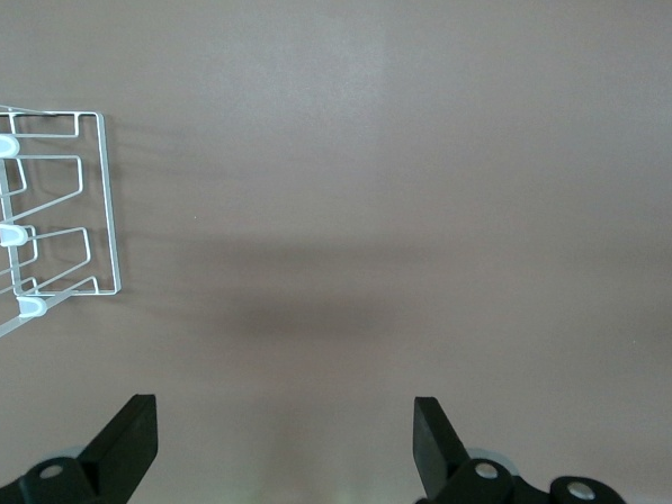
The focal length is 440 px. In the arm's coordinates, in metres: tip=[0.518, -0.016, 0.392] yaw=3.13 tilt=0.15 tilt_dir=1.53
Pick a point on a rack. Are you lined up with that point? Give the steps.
Rack: pixel (5, 152)
Where the gripper would land: (308, 214)
Error right in the image ≈ -0.262 m
Error up in the image ≈ 0.088 m
Image right, in the arm's axes = (cos(yaw), sin(yaw)) = (cos(3.13), sin(3.13)) = (-1.000, 0.012)
Image up, in the arm's axes = (-sin(yaw), cos(yaw)) = (-0.012, -1.000)
Move = error right × image right + error up × image up = -0.262 × (-1.000, 0.012) + 0.088 × (-0.012, -1.000) = (0.261, -0.091) m
Goal = tip + move = (0.518, -0.016) + (0.261, -0.091) = (0.779, -0.107) m
Distance to move = √(0.261² + (-0.091)²) = 0.276 m
Lined up (within 0.02 m)? 0.276 ≥ 0.02, so no
